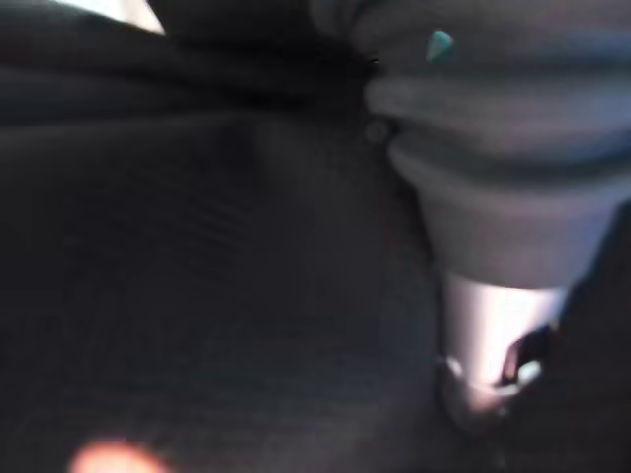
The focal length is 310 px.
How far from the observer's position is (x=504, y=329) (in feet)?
0.21

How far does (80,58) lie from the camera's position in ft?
0.24

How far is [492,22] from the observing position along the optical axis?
7.3cm

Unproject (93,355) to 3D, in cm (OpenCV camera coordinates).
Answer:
(-3.8, 1.7, 5.1)

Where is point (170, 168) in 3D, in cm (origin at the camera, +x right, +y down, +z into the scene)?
(-3.4, -1.9, 6.8)

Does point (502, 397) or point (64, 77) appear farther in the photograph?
point (502, 397)

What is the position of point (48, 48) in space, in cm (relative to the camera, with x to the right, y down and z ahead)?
(-6.6, -4.9, 7.2)

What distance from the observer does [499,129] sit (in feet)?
0.27

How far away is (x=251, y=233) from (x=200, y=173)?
18 mm

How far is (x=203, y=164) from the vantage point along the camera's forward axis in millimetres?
70

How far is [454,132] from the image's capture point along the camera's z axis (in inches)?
3.51

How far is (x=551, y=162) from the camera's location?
0.07m

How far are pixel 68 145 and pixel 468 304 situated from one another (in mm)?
90

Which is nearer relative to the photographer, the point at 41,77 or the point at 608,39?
the point at 608,39

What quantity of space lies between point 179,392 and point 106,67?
81 millimetres

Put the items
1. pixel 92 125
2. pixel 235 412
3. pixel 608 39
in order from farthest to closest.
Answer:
pixel 235 412 → pixel 92 125 → pixel 608 39

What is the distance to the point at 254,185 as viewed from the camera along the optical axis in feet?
0.24

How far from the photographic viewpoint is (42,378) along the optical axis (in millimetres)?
46

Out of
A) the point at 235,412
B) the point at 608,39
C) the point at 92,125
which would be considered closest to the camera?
the point at 608,39

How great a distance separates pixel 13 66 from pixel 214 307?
74 mm

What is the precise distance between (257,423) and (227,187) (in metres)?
0.08

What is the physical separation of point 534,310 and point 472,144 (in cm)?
5.1
